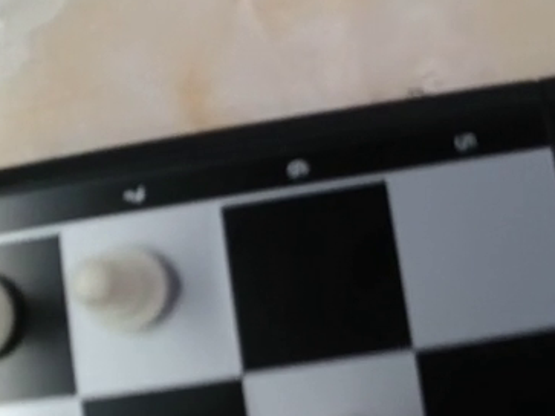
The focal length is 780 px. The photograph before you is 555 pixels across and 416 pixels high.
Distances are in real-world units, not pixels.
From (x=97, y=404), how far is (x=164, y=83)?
69 mm

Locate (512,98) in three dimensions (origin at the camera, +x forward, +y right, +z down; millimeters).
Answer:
(143, 45, -21)

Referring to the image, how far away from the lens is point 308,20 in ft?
0.548

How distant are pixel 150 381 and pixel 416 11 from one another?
0.310 feet

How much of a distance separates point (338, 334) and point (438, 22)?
0.234 feet

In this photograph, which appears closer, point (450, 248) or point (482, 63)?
point (450, 248)

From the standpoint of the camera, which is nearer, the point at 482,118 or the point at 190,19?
the point at 482,118

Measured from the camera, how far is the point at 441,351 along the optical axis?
137 millimetres

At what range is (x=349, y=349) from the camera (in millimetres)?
139

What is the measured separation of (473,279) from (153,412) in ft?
0.209

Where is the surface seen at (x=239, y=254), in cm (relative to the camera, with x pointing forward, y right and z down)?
(14.4, -0.7, 0.9)

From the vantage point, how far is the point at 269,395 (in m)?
0.139

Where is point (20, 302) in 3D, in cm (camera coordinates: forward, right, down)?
(14.8, -5.0, 1.8)

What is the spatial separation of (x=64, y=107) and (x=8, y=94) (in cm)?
1.5

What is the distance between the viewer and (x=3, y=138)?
17.1cm

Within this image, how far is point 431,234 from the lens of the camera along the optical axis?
14.1cm

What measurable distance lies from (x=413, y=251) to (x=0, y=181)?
0.270 feet

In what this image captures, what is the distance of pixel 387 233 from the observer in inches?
5.58

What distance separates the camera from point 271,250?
144mm

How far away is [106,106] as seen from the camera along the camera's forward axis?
0.555 ft

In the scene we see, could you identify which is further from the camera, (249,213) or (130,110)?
(130,110)
